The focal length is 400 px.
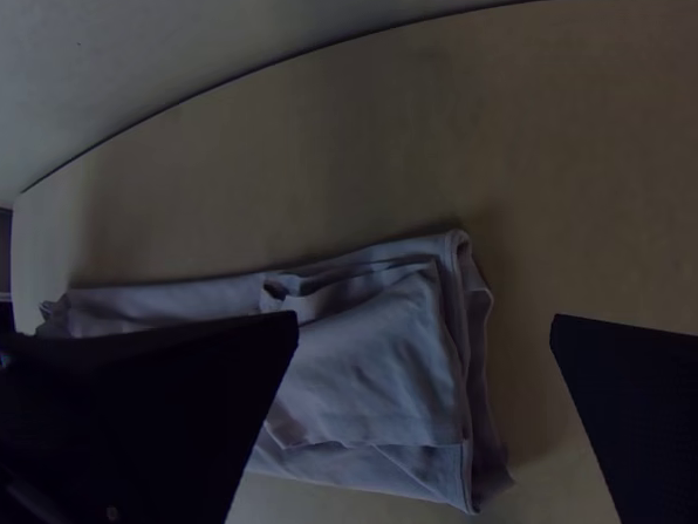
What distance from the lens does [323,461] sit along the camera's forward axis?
32.3cm

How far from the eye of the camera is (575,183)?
25.5cm

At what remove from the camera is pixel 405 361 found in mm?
277

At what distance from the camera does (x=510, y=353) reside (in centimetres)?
27.0

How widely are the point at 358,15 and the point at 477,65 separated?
123 mm

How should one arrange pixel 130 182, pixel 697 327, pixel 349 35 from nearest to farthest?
pixel 697 327, pixel 349 35, pixel 130 182

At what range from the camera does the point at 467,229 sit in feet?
0.940

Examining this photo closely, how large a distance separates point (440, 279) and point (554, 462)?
0.170 metres

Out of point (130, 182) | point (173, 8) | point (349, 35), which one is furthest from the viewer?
point (130, 182)

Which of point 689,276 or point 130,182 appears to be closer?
point 689,276

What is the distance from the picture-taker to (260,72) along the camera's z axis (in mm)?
373

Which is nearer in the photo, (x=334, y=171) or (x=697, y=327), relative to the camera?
(x=697, y=327)

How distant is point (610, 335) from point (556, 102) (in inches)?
10.16

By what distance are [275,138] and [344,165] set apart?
0.079 m

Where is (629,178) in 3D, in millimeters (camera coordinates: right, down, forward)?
(203, -58, 238)

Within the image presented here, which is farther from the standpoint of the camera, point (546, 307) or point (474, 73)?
point (474, 73)

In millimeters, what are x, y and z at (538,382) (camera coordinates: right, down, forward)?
(133, 91, 261)

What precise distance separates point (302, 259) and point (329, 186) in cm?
6.4

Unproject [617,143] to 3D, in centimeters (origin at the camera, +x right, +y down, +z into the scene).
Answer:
(19.8, -8.6, 24.2)

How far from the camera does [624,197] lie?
0.786ft

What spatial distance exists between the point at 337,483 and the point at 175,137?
0.389 meters

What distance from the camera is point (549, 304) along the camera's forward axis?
261mm

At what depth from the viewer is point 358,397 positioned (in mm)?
295
